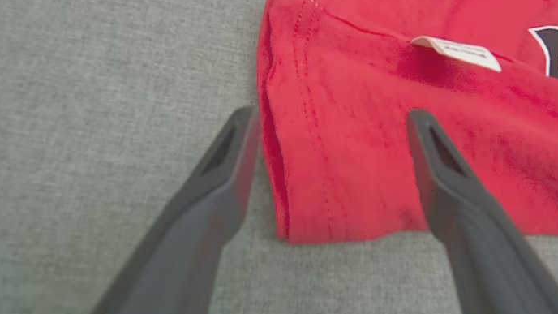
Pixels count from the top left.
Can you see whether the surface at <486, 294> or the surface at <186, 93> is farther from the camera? The surface at <186, 93>.
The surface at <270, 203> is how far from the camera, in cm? 14 cm.
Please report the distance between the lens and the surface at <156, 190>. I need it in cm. 13 cm.
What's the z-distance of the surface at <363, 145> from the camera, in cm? 15 cm.
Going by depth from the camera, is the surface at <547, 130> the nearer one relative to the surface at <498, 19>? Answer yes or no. Yes.
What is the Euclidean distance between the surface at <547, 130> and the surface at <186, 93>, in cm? 15 cm.
